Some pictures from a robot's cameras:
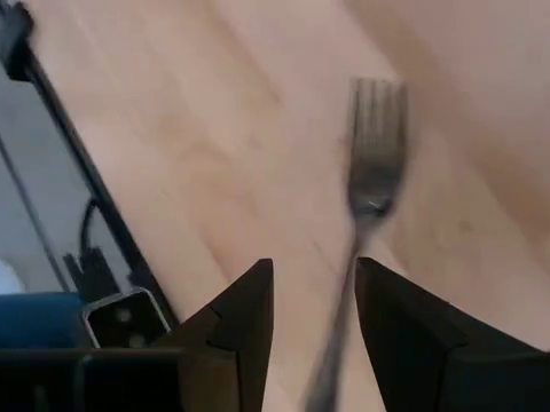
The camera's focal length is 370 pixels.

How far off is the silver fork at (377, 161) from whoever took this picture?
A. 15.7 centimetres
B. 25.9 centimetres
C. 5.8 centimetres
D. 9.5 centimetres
A
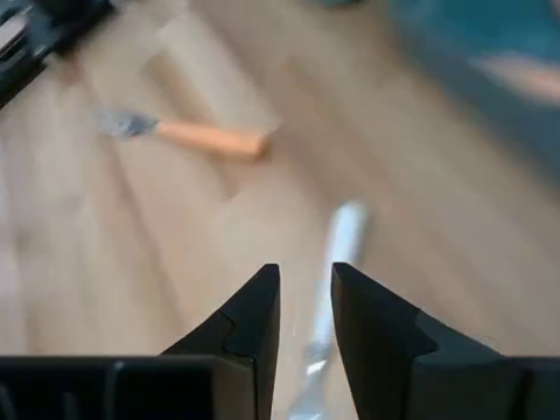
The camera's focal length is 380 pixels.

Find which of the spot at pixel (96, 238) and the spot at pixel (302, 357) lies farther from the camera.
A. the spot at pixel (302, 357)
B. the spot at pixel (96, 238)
B
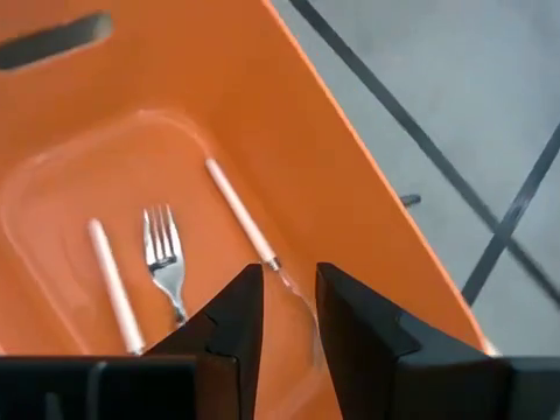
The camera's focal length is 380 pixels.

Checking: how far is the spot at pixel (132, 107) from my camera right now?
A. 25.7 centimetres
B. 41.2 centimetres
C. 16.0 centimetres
A
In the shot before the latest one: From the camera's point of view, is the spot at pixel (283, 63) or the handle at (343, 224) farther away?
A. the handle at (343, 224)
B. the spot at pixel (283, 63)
B
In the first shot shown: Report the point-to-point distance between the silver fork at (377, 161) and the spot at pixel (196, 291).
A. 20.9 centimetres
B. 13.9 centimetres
B
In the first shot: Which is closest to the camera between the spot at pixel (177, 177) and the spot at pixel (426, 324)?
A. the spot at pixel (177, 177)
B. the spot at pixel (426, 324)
B
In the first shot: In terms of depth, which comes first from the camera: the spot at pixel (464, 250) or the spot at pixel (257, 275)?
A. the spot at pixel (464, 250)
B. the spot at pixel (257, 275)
B
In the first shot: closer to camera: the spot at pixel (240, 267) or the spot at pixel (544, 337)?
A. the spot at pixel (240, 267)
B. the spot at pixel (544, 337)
B
